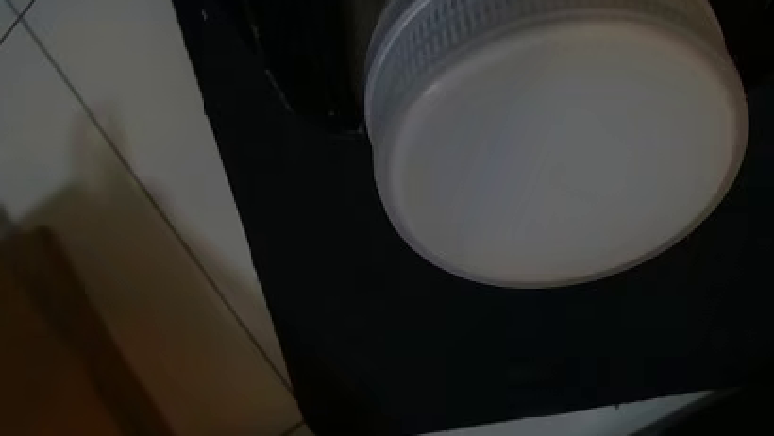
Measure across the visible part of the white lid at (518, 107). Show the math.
Real span ≈ 3.2 cm
Opposite edges: (375, 144), (725, 56)
Apparent span = √((725 − 375)² + (144 − 56)²) = 361 px
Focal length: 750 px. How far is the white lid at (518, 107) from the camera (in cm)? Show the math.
Distance = focal length × real span / apparent span = 750 × 3.2 / 361 = 6.6 cm
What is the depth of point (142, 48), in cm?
85.0
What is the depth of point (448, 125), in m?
0.07
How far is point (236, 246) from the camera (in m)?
0.85
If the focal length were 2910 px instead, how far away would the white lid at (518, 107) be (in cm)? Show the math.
Distance = focal length × real span / apparent span = 2910 × 3.2 / 361 = 25.8 cm
